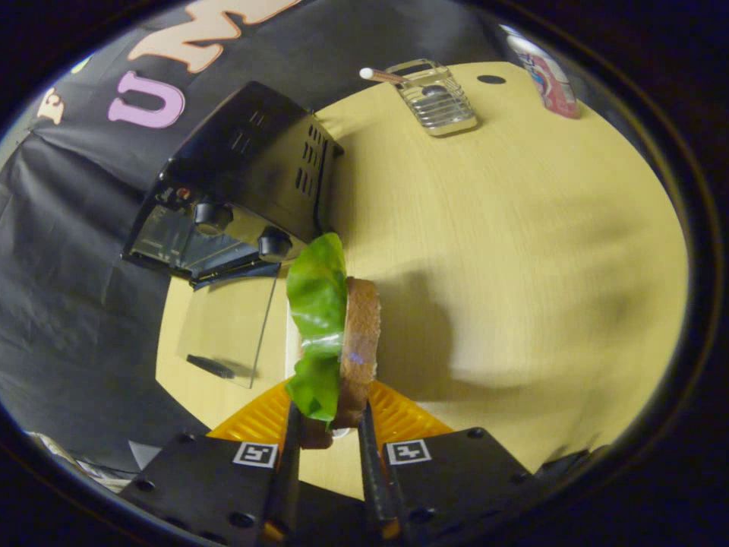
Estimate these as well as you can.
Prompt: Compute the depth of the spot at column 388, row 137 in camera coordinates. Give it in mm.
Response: around 327 mm

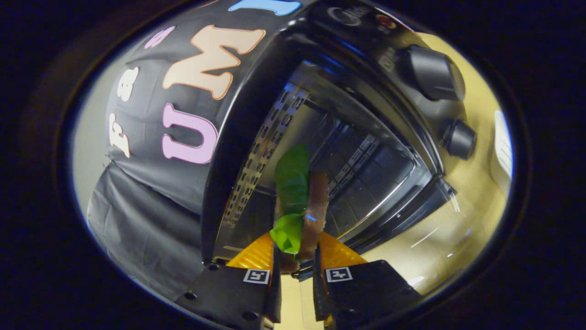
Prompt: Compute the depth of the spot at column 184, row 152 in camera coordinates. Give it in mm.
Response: around 561 mm

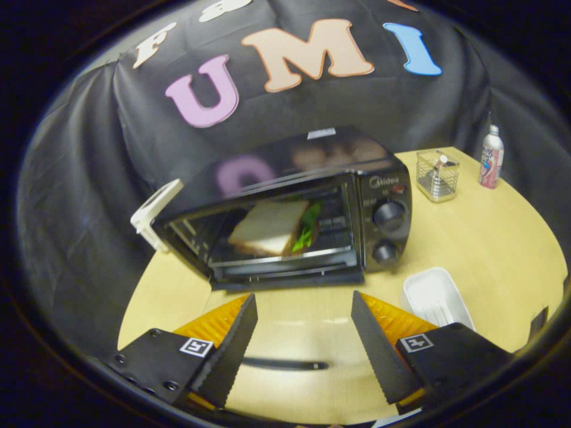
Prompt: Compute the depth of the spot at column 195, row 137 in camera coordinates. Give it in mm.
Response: around 681 mm

